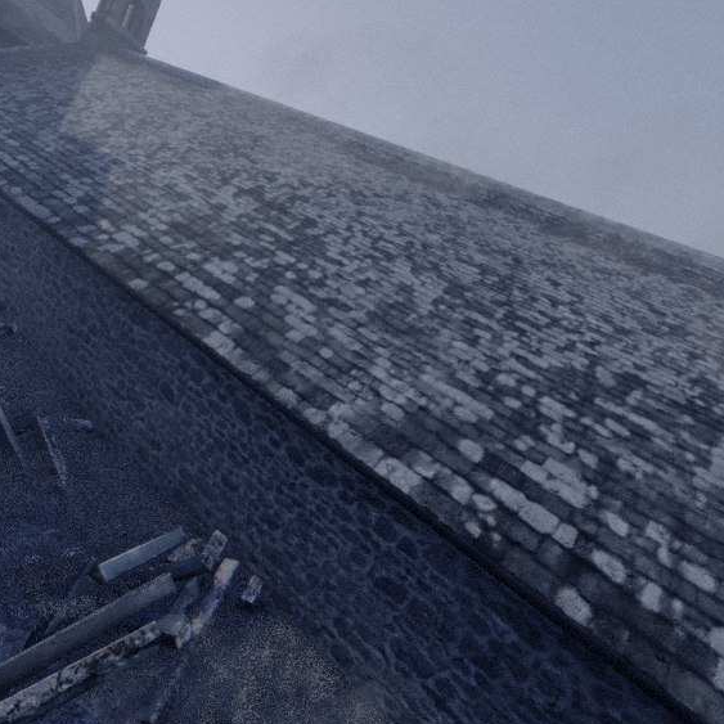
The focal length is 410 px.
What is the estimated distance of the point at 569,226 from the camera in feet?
33.4

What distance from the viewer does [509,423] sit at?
563 cm

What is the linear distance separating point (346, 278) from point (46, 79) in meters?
15.8

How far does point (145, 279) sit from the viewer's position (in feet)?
24.5

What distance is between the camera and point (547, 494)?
16.1 ft

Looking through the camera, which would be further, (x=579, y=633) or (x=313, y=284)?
(x=313, y=284)

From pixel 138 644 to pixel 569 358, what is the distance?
687cm

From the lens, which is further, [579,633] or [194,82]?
[194,82]

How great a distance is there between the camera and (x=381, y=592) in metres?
5.02

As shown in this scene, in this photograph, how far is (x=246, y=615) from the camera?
5369 millimetres

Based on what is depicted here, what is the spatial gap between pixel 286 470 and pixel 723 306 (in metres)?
8.97

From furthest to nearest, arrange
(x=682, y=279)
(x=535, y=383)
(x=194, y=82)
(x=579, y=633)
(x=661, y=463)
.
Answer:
(x=194, y=82)
(x=682, y=279)
(x=535, y=383)
(x=661, y=463)
(x=579, y=633)

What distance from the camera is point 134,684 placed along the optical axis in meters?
3.90

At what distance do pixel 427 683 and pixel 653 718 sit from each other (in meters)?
2.24

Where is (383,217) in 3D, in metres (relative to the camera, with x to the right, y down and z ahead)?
(0.52, -3.38, 9.86)

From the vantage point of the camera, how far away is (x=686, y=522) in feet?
15.5

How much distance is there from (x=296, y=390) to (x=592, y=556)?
4.12 meters

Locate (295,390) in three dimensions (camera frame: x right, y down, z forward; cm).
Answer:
(-95, 41, 584)

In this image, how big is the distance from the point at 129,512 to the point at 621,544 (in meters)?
6.37

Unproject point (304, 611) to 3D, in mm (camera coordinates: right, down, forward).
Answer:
(-787, 3396, 5457)

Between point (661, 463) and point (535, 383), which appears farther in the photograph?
point (535, 383)

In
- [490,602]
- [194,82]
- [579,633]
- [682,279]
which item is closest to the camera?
[579,633]

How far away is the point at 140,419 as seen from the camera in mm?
7168
